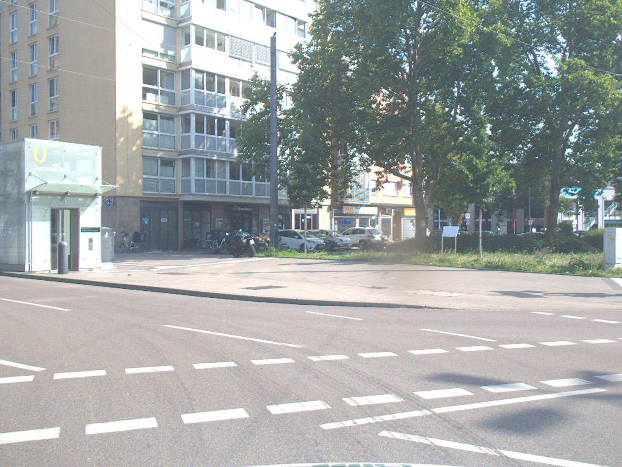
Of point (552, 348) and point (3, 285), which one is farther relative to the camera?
point (3, 285)

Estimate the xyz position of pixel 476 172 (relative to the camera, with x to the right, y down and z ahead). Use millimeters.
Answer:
(6547, -2288, 24579)

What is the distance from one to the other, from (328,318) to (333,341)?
1876 millimetres

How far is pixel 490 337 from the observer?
7.70m

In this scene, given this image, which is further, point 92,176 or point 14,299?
point 92,176

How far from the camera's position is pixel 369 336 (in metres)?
7.67

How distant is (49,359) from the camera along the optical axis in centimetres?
632

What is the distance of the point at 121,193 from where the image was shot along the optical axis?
38.2 meters

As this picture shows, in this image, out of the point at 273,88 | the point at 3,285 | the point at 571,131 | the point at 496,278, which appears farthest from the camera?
the point at 571,131

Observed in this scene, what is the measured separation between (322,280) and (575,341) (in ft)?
28.3

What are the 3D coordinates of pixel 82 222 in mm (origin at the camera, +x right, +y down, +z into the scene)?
(-8114, -392, 22611)

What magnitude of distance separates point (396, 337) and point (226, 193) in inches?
1407

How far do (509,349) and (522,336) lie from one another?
3.45 ft

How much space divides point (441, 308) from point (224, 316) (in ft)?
12.1

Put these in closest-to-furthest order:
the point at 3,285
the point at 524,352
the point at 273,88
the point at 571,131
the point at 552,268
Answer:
the point at 524,352 → the point at 3,285 → the point at 552,268 → the point at 273,88 → the point at 571,131

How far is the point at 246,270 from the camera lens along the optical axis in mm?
19174

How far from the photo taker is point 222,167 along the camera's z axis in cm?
4247

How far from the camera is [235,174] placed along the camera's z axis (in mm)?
43180

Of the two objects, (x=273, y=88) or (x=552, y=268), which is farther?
(x=273, y=88)

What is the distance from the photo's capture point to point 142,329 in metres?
8.25

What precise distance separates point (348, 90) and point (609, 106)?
46.7ft

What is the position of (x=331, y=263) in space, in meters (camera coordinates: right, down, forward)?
(0.70, 0.97, 21.63)

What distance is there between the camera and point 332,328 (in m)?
8.31
